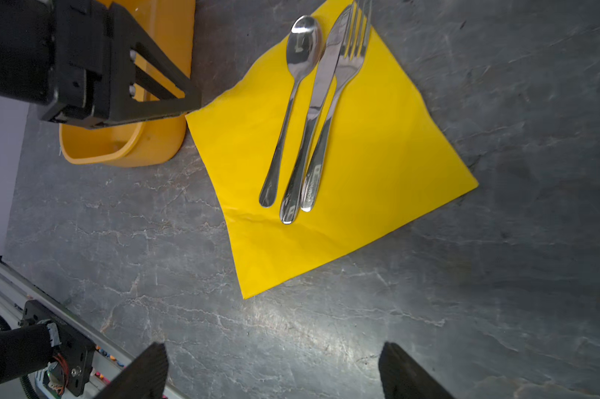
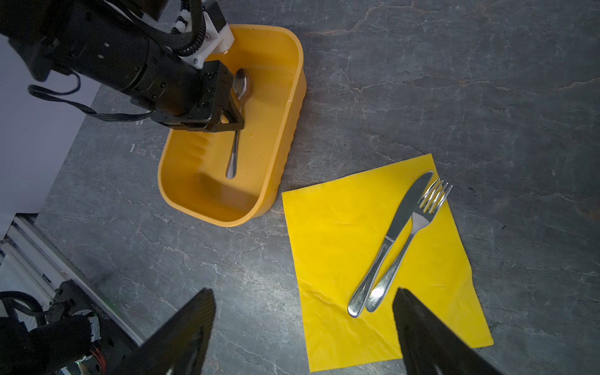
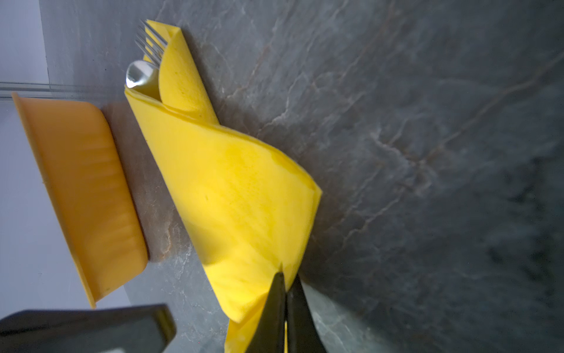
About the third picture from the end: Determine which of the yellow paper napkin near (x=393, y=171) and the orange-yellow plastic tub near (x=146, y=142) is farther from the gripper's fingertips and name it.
the orange-yellow plastic tub
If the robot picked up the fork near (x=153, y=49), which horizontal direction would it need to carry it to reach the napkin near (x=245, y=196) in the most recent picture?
right
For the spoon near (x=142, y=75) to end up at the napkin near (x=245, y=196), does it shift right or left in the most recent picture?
right
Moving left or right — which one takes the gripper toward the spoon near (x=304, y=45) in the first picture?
right
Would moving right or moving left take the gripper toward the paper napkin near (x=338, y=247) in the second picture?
right
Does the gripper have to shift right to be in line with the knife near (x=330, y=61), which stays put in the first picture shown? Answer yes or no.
yes
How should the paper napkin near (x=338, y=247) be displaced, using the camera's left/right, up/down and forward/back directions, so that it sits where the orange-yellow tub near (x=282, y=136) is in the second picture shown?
left 2.7 inches, up 5.1 inches, back 0.8 inches
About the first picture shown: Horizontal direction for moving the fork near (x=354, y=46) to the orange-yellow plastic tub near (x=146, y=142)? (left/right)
left
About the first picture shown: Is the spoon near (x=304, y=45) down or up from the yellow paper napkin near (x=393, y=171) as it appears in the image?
up
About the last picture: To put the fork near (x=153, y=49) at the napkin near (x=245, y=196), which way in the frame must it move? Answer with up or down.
down
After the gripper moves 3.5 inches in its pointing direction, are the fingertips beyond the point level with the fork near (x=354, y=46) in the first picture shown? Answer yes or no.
no
